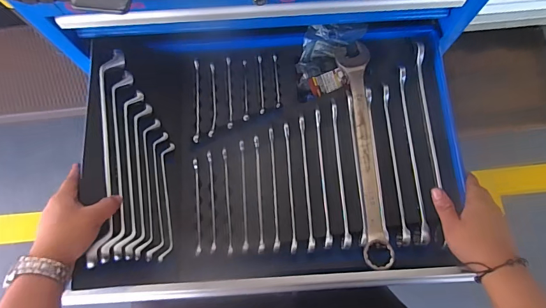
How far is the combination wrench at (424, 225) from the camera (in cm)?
55.4
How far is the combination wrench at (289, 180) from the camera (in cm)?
55.6
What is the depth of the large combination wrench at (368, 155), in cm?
55.9
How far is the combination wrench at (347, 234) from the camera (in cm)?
55.7
